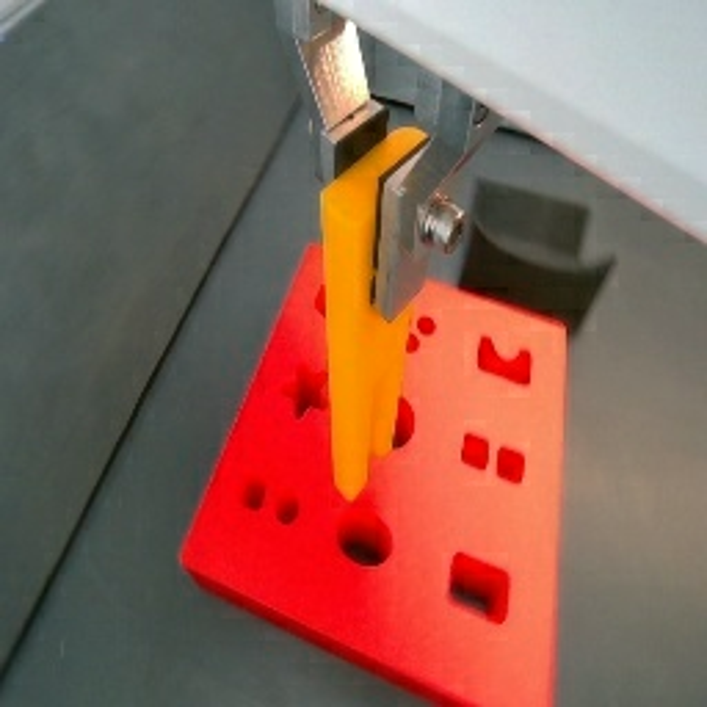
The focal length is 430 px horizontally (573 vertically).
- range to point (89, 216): 360 mm
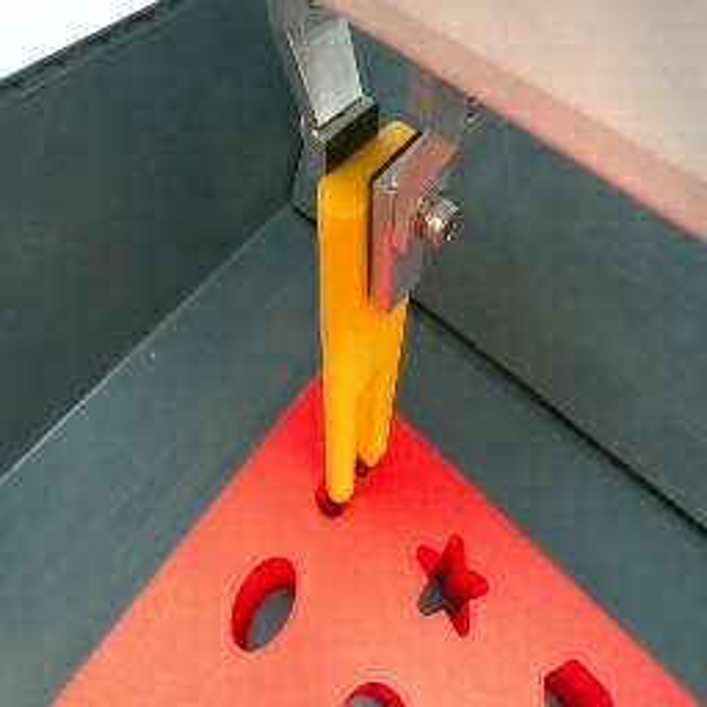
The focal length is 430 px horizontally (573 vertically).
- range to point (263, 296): 365 mm
